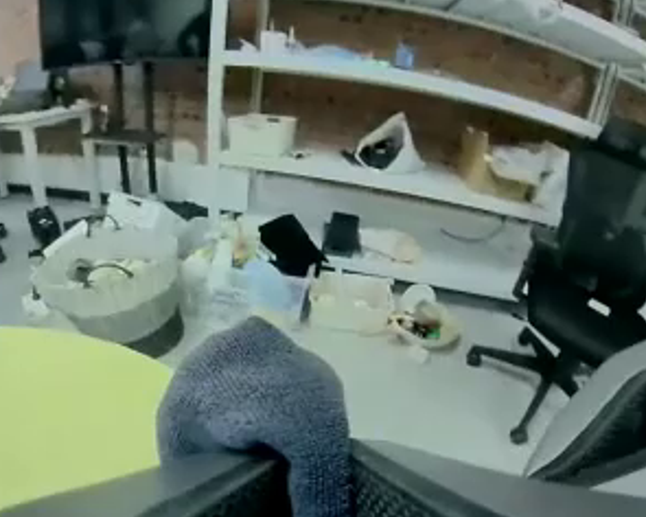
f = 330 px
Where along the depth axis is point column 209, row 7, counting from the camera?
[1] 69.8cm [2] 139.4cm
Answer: 2
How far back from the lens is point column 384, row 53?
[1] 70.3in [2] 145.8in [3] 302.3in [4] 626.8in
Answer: 1
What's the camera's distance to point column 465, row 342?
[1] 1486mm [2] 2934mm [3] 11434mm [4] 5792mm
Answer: 1
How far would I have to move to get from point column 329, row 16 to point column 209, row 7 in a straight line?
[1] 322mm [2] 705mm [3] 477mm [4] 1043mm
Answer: 2
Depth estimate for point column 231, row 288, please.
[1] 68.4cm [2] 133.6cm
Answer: 2
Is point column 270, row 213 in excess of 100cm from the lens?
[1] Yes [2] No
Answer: 1
